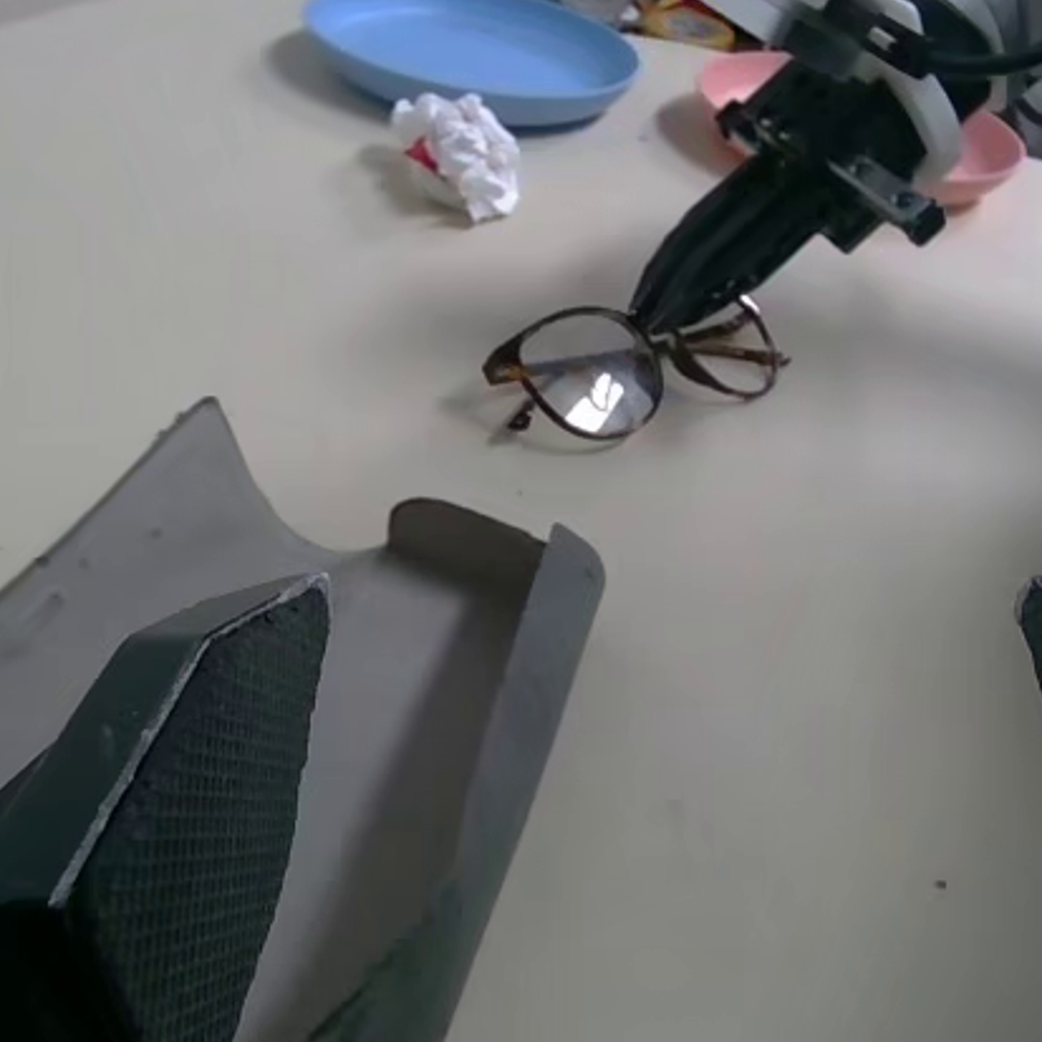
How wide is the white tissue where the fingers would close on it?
About 0.045 meters
